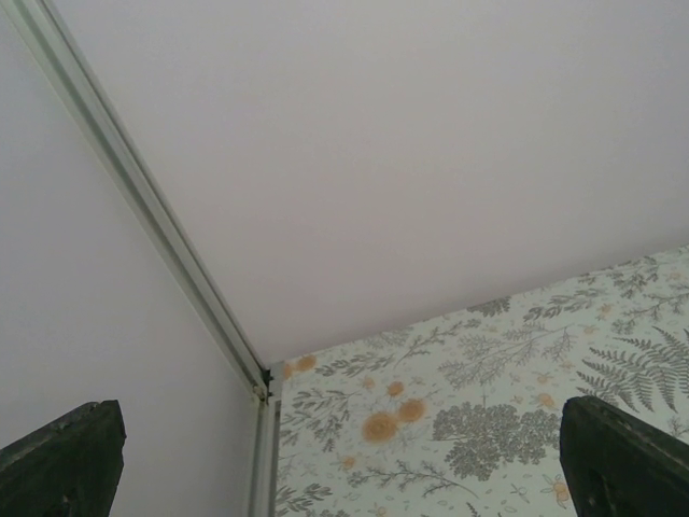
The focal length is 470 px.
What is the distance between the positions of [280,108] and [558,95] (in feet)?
0.989

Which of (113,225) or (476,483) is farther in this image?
(113,225)

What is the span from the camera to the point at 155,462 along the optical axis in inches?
16.48

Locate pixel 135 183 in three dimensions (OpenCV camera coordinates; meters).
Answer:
(-0.231, -0.083, 0.505)

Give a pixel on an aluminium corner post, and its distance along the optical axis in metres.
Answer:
(152, 215), 0.527 metres

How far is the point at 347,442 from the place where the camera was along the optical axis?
520 millimetres

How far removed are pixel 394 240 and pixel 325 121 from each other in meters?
0.173

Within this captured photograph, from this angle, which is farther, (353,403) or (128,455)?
(353,403)

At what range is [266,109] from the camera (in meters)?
0.499

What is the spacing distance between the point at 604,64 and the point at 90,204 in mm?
545

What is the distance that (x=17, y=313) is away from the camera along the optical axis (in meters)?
0.322

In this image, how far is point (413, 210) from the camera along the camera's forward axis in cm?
57.1

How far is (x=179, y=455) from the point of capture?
1.506ft

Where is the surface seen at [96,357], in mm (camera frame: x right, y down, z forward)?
(-211, 83, 387)

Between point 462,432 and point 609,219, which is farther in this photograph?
point 609,219

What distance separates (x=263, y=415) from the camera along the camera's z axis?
0.642 metres

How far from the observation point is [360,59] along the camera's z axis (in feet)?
1.578

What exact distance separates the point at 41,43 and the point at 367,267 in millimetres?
423
